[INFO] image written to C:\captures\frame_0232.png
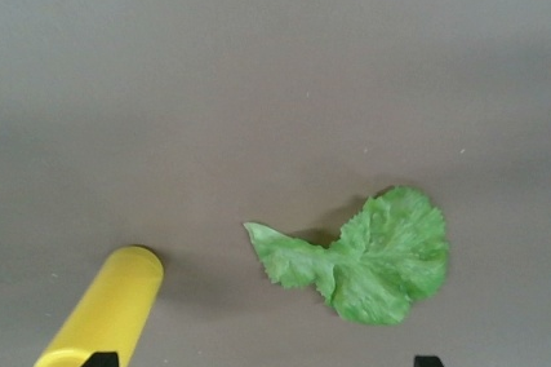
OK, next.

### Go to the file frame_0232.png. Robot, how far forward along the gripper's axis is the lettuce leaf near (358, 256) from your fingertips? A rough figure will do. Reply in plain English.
235 millimetres ahead.

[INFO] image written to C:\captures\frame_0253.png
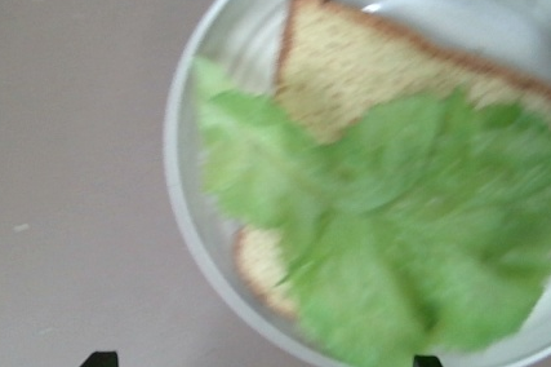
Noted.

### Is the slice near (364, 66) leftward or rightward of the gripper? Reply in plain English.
Pretty sure it's right.

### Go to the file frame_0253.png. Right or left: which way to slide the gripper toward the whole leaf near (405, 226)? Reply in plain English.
I'm going with right.

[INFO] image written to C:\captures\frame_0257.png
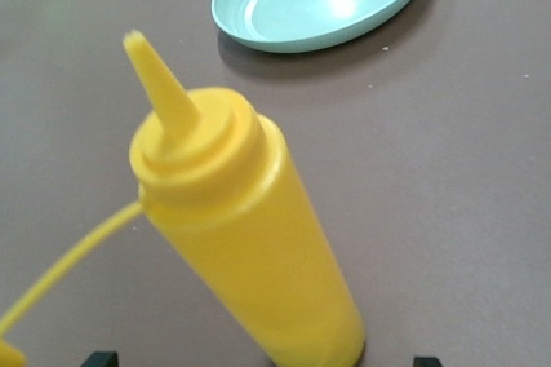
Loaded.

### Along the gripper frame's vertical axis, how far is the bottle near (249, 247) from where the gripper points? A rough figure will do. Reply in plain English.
Roughly 43 millimetres up.

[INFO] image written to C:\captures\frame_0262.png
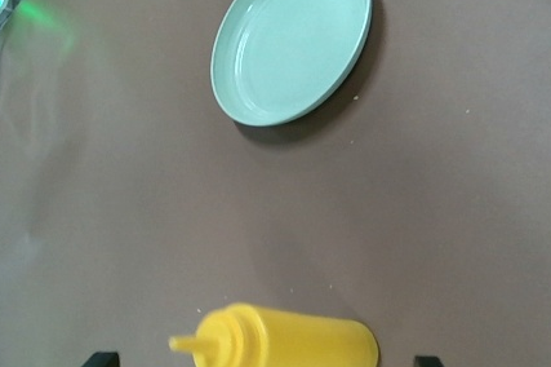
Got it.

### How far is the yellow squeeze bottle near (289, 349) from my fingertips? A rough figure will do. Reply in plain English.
120 millimetres.

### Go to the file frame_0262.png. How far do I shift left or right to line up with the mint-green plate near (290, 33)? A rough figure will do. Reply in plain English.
Roughly 1 millimetre right for the mint-green plate near (290, 33).

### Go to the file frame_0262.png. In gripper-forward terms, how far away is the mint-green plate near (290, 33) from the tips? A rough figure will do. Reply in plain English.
The mint-green plate near (290, 33) is 378 millimetres ahead.

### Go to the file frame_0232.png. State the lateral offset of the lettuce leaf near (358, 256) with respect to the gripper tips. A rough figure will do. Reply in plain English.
About 56 millimetres right, I think.

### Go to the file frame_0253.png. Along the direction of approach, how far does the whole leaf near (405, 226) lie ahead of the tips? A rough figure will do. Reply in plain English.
43 millimetres in the pointing direction.

